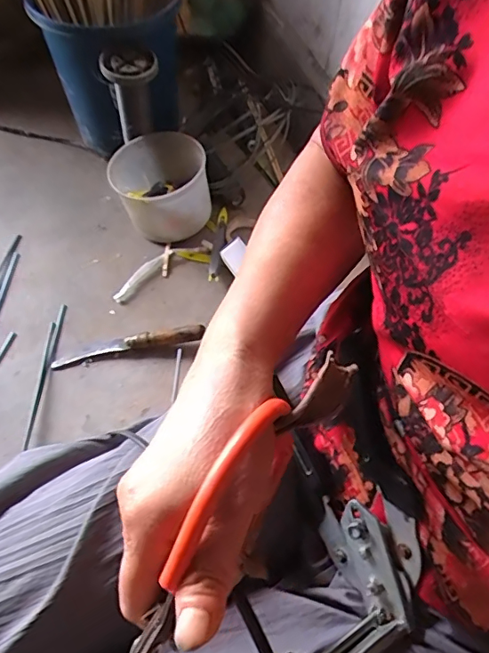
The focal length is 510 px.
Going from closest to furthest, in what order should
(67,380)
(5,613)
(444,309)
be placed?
1. (444,309)
2. (5,613)
3. (67,380)

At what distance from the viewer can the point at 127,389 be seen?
0.75 meters

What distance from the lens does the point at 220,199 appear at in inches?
36.26

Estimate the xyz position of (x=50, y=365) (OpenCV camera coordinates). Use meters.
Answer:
(-0.288, 0.058, 0.766)

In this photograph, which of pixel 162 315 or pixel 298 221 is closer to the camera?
pixel 298 221

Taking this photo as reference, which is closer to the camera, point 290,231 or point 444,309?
point 444,309

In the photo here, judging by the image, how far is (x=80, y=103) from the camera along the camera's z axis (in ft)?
3.14

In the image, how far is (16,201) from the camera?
3.119 ft

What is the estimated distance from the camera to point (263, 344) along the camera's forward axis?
0.854ft

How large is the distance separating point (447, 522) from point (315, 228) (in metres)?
0.18

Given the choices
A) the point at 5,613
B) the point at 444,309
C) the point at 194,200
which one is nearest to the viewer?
the point at 444,309

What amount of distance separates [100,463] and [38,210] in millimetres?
730

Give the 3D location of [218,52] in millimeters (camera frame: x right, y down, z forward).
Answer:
(-60, -630, 1177)

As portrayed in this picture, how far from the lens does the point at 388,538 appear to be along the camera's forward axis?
0.30 meters

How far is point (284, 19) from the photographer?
1.06 metres

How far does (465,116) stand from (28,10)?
37.41 inches

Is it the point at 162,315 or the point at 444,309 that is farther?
the point at 162,315

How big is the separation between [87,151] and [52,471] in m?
0.83

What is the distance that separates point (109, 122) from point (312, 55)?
16.05 inches

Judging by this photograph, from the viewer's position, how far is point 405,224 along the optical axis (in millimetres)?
222

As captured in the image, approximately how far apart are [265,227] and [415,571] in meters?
0.23

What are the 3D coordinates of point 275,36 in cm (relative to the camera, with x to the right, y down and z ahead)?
(6.5, -61.1, 107.5)

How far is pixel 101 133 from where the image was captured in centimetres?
98.0
